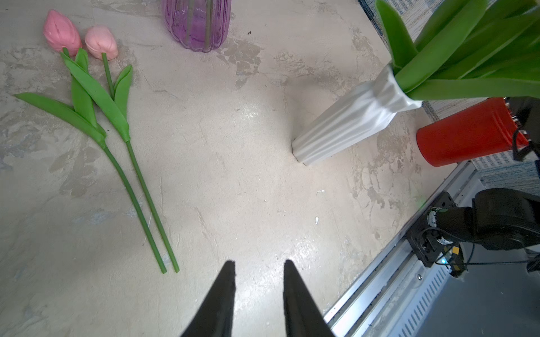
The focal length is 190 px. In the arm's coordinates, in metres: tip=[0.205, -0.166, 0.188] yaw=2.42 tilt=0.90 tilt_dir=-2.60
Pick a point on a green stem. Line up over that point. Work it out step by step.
Green stem: at (104, 54)
Where the gripper would land: (215, 253)
Gap right in the image ≈ -0.171 m
Gap up in the image ≈ 0.237 m
Image right, in the arm's axes = (cos(yaw), sin(yaw)) = (cos(2.42), sin(2.42)) = (-0.751, 0.661)
Image up, in the arm's axes = (-sin(yaw), cos(yaw)) = (-0.661, -0.751)
Move = gap right × image right + gap up × image up = -0.171 × (-0.751, 0.661) + 0.237 × (-0.661, -0.751) = (-0.028, -0.291) m
Target = tip + move = (0.205, -0.166) + (-0.028, -0.291) = (0.177, -0.457) m
Distance to move = √((-0.028)² + (-0.291)²) = 0.292 m
Lined up before the move (within 0.02 m)? 0.292 ≥ 0.02, so no
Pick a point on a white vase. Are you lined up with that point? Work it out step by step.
White vase: at (362, 113)
Where the gripper would land: (215, 253)
Gap right in the image ≈ 0.133 m
Gap up in the image ≈ 0.140 m
Image right, in the arm's axes = (cos(yaw), sin(yaw)) = (cos(2.42), sin(2.42)) = (-0.751, 0.661)
Image up, in the arm's axes = (-sin(yaw), cos(yaw)) = (-0.661, -0.751)
Move = gap right × image right + gap up × image up = 0.133 × (-0.751, 0.661) + 0.140 × (-0.661, -0.751) = (-0.192, -0.017) m
Target = tip + move = (0.205, -0.166) + (-0.192, -0.017) = (0.013, -0.183) m
Distance to move = √((-0.192)² + (-0.017)²) = 0.193 m
Lined up (within 0.02 m)? 0.193 ≥ 0.02, so no
